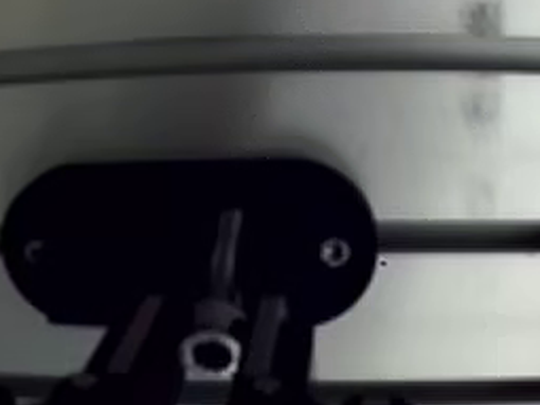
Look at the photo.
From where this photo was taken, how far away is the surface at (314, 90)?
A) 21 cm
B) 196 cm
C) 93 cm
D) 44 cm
A
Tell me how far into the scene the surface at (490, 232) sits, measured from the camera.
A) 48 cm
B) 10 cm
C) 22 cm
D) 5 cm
C
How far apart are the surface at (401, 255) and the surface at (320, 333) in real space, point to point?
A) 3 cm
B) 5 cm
A
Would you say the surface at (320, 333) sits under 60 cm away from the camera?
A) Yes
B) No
A
